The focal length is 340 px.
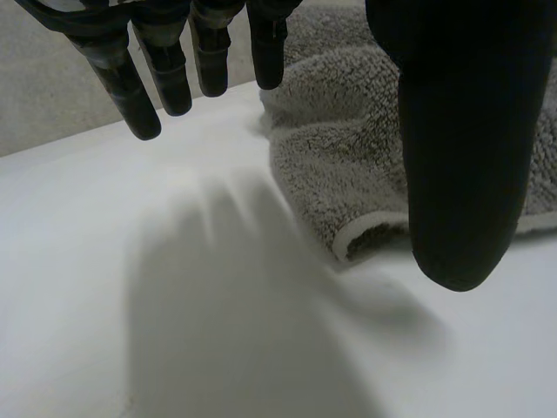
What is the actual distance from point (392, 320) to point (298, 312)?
0.06 metres

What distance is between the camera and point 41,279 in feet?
1.00

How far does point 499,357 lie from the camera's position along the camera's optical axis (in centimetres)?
19.9

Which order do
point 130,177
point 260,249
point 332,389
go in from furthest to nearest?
1. point 130,177
2. point 260,249
3. point 332,389

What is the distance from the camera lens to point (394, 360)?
209 millimetres

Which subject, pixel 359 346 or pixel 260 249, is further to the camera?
pixel 260 249

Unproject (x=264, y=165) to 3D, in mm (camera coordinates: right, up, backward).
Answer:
(-18, 54, -403)

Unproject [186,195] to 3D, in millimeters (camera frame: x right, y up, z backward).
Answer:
(-104, 18, -383)

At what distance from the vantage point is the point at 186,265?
300 millimetres

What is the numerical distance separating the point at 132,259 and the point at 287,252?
145 mm

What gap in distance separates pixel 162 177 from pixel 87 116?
0.26 metres

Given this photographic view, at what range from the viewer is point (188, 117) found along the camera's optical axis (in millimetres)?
550

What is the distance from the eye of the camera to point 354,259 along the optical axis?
27.3 centimetres

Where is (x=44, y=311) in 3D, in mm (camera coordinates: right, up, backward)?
(-191, -81, -275)

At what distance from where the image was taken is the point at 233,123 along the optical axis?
1.665 ft

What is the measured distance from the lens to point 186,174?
16.43 inches

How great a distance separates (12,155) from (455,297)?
2.125 ft

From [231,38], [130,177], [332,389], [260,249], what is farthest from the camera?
[231,38]

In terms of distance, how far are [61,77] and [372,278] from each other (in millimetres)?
566

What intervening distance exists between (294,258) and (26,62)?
0.53 m

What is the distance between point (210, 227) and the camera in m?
0.34

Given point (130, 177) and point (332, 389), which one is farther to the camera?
point (130, 177)

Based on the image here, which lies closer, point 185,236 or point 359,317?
point 359,317
